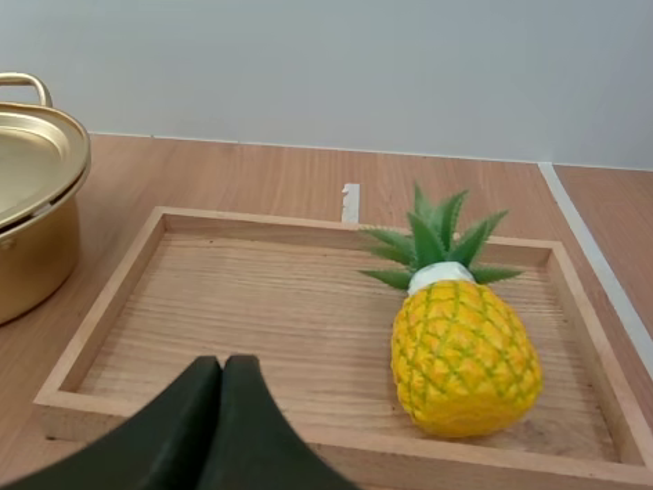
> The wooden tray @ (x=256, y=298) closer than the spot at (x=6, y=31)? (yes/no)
yes
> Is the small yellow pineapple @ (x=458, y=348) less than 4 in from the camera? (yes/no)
no
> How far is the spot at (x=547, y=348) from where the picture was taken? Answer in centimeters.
roughly 29.0 cm
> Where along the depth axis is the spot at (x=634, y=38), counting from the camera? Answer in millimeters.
roughly 408 mm
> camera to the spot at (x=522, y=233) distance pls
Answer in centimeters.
roughly 39.0 cm
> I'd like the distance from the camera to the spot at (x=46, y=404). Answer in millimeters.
roughly 224 mm
